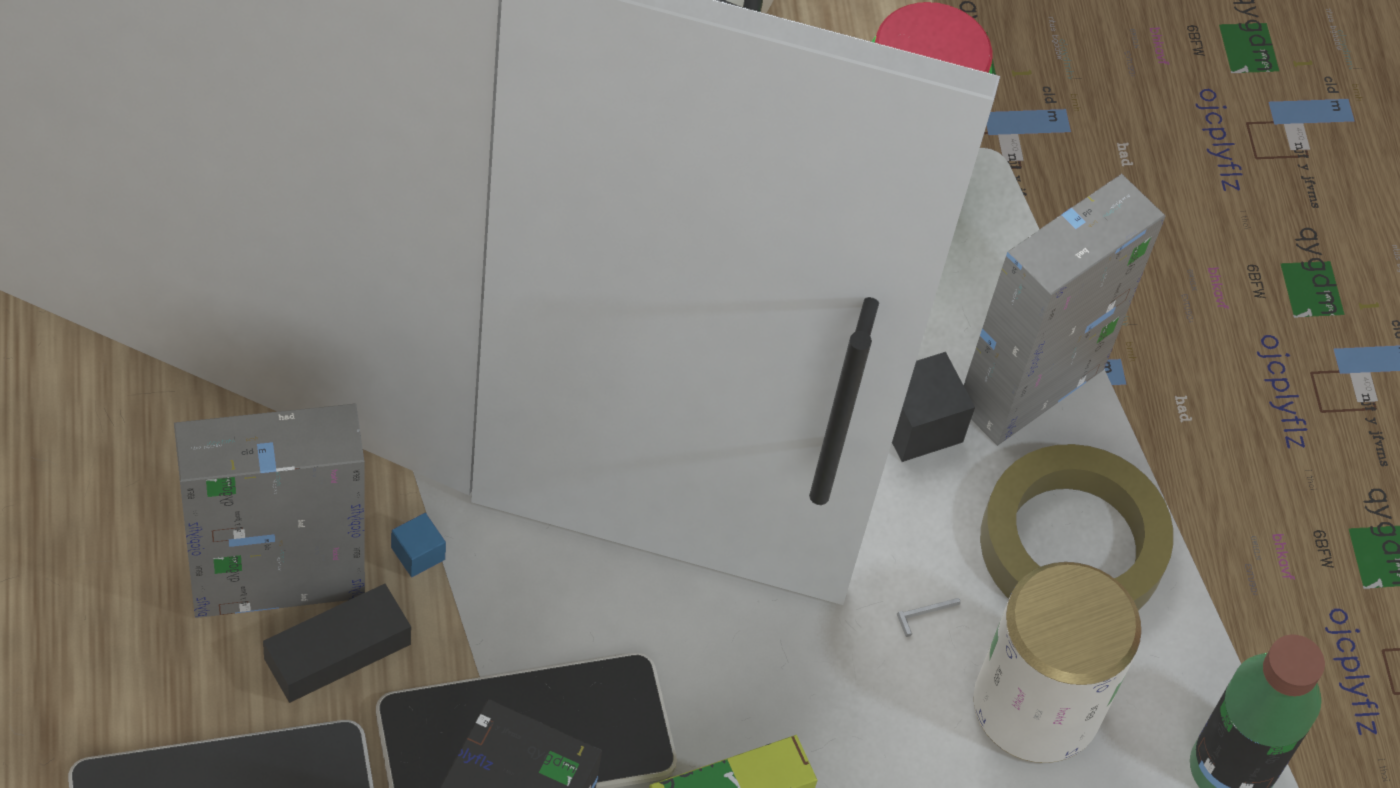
Question: Point (1122, 350) and the block at (418, 544): which one is nearer to the camera?
Answer: the block at (418, 544)

Question: Point (745, 94) and the hex key at (923, 611): which one is nearer to the camera?
Answer: point (745, 94)

Question: The box at (1060, 307) and point (339, 43): which one is nearer to the camera?
Answer: point (339, 43)

Question: Point (826, 364) and point (1225, 285): which one is nearer to the camera?
Answer: point (826, 364)

Question: Point (824, 286) and point (215, 360): which one is nearer to the camera?
Answer: point (824, 286)

Question: In three-dimensional space, how far apart are the box at (1060, 307) and the hex key at (923, 611)? Give it in metres.
Answer: 0.19 m

